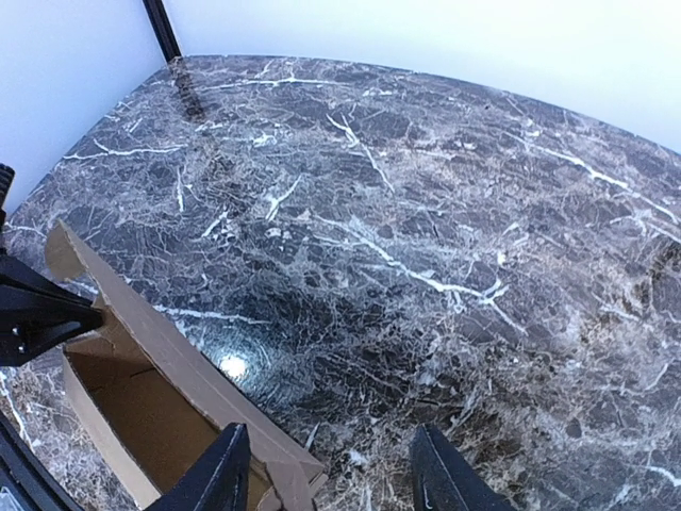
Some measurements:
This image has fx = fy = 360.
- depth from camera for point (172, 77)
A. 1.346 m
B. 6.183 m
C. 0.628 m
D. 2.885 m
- C. 0.628 m
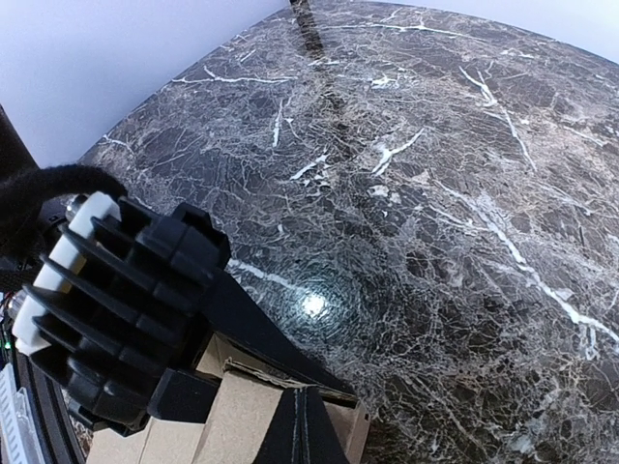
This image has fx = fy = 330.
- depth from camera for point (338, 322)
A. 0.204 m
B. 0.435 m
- A. 0.204 m
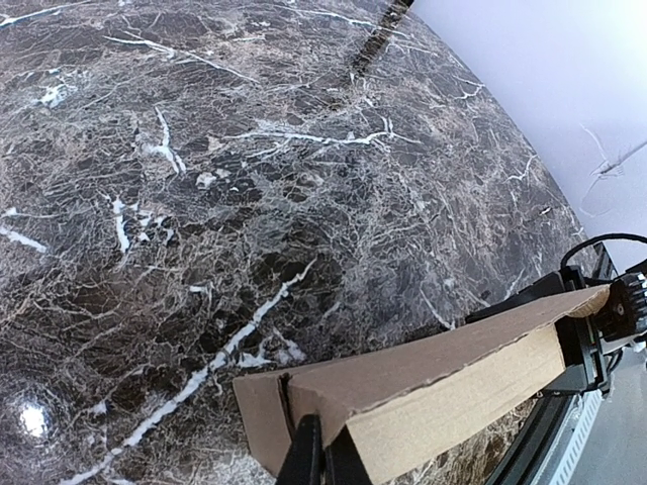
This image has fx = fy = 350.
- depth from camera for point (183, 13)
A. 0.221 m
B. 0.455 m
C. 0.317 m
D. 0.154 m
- C. 0.317 m
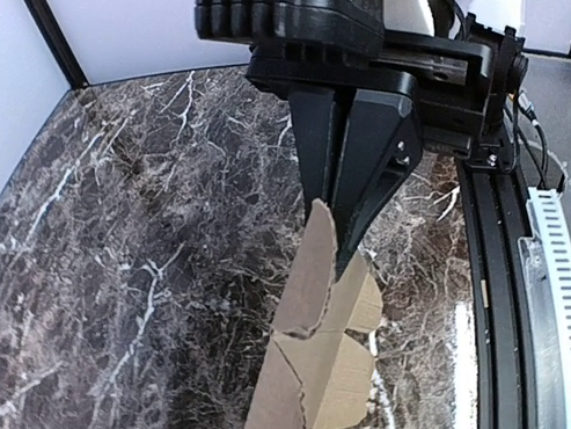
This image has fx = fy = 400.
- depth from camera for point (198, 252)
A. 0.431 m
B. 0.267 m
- A. 0.431 m
